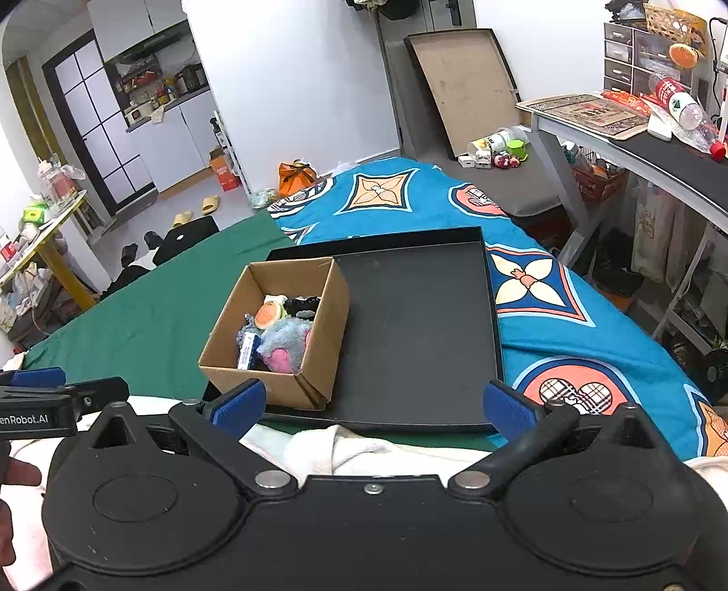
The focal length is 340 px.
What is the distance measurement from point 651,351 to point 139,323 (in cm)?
93.2

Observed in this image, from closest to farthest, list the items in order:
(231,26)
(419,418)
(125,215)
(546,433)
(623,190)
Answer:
1. (546,433)
2. (419,418)
3. (623,190)
4. (231,26)
5. (125,215)

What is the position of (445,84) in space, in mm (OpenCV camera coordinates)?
(201, -605, 800)

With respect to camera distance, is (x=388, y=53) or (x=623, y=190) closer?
(x=623, y=190)

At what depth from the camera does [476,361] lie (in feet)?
1.340

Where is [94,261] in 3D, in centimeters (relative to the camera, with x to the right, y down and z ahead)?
(-163.4, -22.5, 148.1)

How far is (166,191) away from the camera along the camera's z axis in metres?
2.341

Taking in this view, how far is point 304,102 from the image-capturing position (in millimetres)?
1435

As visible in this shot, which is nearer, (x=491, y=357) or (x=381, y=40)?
(x=491, y=357)

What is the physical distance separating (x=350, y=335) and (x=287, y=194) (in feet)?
4.028

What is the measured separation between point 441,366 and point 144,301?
0.686m

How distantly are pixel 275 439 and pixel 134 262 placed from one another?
1.900 metres

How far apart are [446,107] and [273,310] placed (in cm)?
73.4

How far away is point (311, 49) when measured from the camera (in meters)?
1.270

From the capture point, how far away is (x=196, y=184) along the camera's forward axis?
7.710 feet

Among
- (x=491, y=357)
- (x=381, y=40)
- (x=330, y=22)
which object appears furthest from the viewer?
(x=381, y=40)

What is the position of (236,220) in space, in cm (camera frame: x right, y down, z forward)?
(-75.1, -43.5, 171.3)

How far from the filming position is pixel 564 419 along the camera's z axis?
0.247 feet

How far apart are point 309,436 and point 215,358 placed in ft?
0.533

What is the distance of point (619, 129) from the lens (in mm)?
338

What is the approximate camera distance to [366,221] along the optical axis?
2.224 feet

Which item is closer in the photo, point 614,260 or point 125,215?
point 614,260

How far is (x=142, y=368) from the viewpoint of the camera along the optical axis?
0.524 meters
